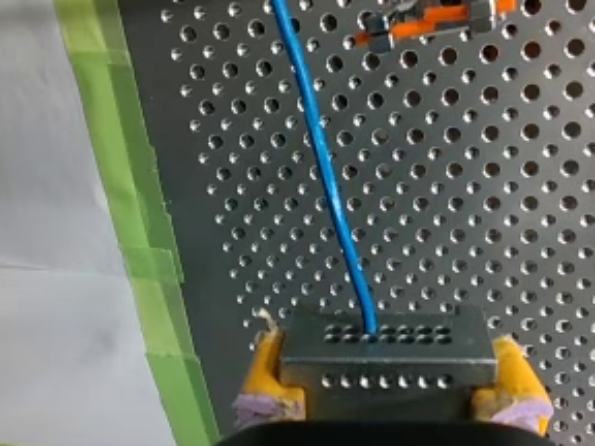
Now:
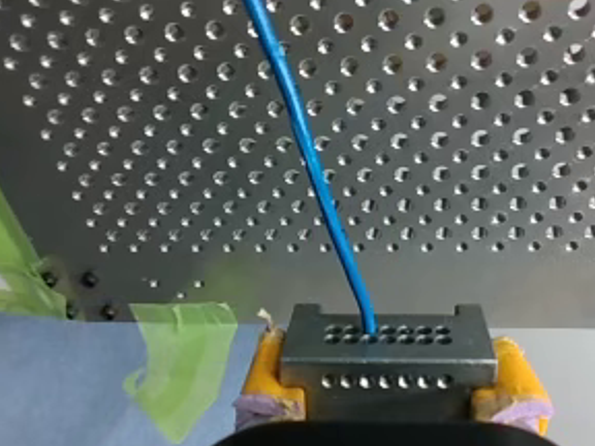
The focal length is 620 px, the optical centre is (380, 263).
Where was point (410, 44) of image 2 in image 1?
[544, 339]
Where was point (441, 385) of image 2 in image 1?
moved
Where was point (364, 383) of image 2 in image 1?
moved
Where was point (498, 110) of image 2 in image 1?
out of view
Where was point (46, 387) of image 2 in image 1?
out of view
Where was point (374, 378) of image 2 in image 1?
moved
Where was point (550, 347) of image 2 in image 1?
out of view
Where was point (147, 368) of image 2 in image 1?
out of view
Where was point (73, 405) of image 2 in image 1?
out of view
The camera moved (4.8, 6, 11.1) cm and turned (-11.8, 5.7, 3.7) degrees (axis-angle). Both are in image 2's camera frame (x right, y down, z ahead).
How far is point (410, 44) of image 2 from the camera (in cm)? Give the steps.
In image 1: (544, 339)
Lens distortion: small
Corrected for the turn = (544, 339) rotated by (11.8, -5.7, -3.7) degrees = (479, 202)
Parallax in y = 202 - 44 = 158 px
Pixels from centre = 202 - 263 = -61 px
Depth = (focal length * move down - pixels from centre * move ahead) / parallax = (620 * 6 - (-61) * 11.1) / 158 = (3720 - (-677.1)) / 158 = 4397.1 / 158 = 27.8 cm
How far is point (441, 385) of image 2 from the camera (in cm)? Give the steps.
In image 1: it moved, so can't triangulate
Depth ~ 11.8 cm
